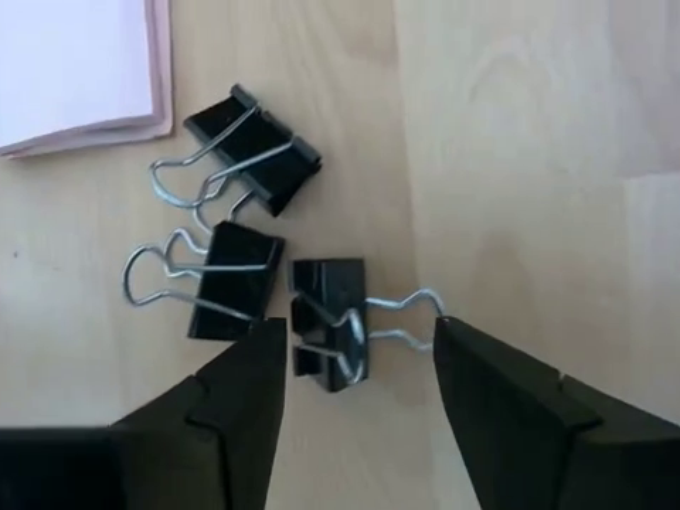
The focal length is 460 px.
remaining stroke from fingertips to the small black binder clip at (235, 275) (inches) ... 0.8
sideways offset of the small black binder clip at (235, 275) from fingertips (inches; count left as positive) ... +1.3
